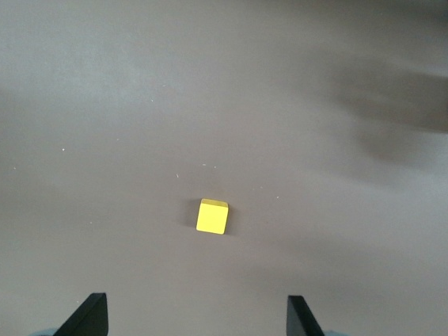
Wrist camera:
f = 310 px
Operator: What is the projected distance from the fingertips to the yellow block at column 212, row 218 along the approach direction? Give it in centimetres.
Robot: about 37.2 centimetres
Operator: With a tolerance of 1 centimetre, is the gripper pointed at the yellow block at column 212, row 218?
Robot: no
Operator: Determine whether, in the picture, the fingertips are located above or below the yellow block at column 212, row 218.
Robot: below
